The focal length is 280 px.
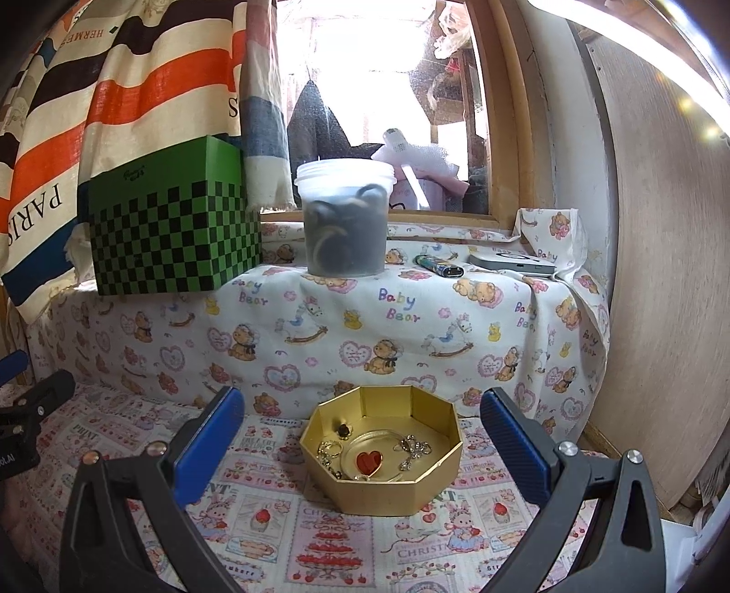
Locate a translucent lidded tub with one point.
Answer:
(344, 219)

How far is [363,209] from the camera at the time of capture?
0.230 metres

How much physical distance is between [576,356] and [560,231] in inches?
5.93

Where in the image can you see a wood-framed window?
(365, 82)

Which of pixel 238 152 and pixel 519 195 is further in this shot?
pixel 519 195

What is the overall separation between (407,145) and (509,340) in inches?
12.97

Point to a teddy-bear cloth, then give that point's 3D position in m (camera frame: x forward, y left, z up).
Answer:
[365, 338], at (0.245, -0.002, -0.027)

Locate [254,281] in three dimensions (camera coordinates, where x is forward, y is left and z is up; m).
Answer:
(0.236, 0.097, 0.023)

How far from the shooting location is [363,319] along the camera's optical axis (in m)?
0.236

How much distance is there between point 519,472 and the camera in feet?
0.222

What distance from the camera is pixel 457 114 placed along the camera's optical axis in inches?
34.09

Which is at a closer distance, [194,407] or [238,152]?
[238,152]

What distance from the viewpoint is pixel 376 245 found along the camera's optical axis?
0.823 feet

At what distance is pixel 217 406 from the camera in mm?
89

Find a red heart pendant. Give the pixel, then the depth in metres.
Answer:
(368, 461), 0.198 metres

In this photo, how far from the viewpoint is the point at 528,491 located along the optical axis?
0.198 feet

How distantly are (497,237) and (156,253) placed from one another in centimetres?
39.0

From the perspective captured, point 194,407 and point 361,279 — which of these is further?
point 194,407

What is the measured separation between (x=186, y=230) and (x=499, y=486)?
331 millimetres

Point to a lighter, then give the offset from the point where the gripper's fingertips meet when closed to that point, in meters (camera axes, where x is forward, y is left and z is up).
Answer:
[439,268], offset (0.127, -0.071, 0.074)

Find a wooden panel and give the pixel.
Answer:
(661, 274)

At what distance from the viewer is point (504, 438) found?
0.082 metres

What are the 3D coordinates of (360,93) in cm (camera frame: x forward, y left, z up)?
(77.1, 0.9, 75.3)
